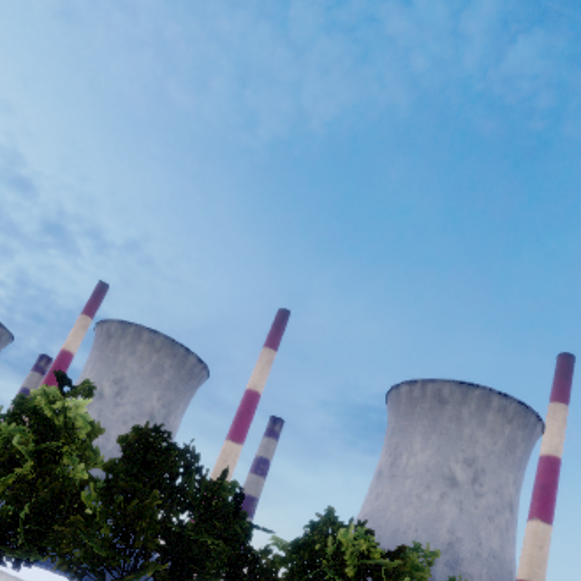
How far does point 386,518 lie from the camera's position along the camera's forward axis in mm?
74480

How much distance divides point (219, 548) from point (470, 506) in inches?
2604

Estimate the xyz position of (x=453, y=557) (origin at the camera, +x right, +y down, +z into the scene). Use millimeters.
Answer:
(20882, 34770, 68251)

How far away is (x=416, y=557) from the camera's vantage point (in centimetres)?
1678

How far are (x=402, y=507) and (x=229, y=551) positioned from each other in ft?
212

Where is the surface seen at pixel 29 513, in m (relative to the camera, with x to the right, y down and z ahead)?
(-8.90, 7.69, 17.78)

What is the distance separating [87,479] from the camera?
19.3 meters

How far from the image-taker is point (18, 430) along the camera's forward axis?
18.8m

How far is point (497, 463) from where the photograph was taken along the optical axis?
255ft

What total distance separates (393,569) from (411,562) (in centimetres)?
111

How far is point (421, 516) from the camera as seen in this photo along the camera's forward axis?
72.6 m

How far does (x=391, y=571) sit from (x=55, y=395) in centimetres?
1284

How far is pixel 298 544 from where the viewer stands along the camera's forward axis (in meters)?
15.7

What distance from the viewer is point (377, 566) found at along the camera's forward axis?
1559 centimetres

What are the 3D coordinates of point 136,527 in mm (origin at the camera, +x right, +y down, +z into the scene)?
(-4765, 7418, 16194)

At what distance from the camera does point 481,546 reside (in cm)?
7023
